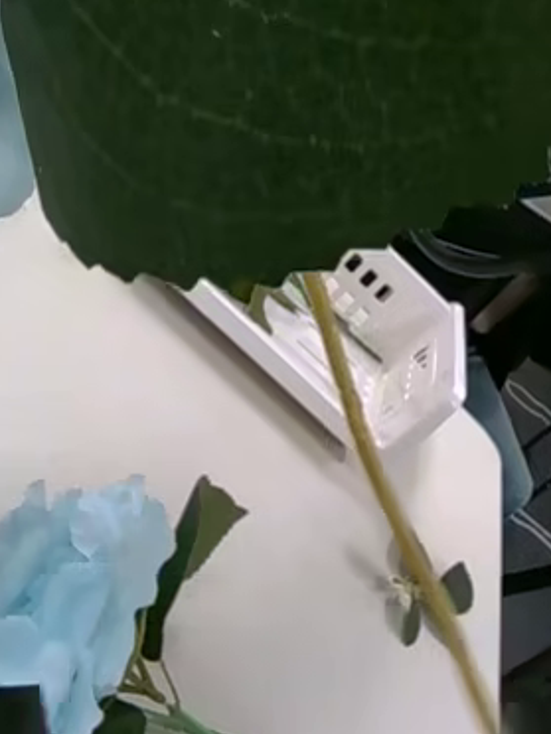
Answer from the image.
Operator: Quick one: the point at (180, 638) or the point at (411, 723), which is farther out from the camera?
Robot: Farther: the point at (411, 723)
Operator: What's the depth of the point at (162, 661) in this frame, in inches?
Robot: Maybe 16.8 inches.
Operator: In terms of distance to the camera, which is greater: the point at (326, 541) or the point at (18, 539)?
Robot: The point at (326, 541) is the more distant one.
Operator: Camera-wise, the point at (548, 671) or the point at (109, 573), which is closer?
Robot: Closer: the point at (109, 573)
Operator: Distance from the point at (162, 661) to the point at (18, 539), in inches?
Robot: I'd say 5.5 inches.
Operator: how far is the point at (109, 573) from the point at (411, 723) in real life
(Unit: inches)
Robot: Somewhere around 12.6 inches.
